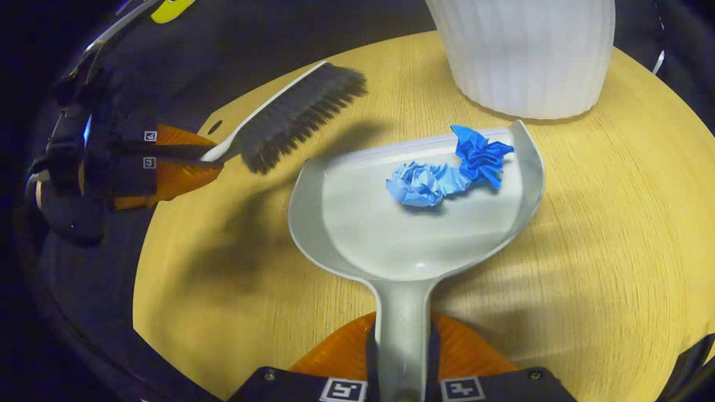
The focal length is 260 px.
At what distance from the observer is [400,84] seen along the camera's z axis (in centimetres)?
33.7

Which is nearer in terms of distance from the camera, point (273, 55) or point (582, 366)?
point (582, 366)

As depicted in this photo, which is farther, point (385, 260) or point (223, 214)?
point (223, 214)

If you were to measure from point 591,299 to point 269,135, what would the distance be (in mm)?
286

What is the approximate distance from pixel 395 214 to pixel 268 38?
23.47 inches

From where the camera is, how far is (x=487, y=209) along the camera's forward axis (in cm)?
17.3

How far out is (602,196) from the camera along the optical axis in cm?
13.7

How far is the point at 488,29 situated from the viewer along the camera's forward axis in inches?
4.89

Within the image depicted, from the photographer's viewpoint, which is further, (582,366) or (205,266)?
(205,266)

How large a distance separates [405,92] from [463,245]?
259 millimetres

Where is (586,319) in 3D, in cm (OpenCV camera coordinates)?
(15.6, 9.7, 10.1)

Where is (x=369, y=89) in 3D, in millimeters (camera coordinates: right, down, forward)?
(12, -198, 360)

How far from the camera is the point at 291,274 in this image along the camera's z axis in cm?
23.6

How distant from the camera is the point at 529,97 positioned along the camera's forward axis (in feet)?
0.564

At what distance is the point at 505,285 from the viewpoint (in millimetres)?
147

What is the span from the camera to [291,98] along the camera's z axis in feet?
0.661

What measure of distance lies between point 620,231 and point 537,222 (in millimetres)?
80

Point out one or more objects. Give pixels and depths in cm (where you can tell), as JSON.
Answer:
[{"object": "round wooden table", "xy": [646, 233]}, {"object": "white ribbed garbage bin", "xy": [520, 20]}, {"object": "broom", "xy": [292, 115], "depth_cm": 19.2}, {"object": "grey dustpan", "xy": [410, 225], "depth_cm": 19.5}]
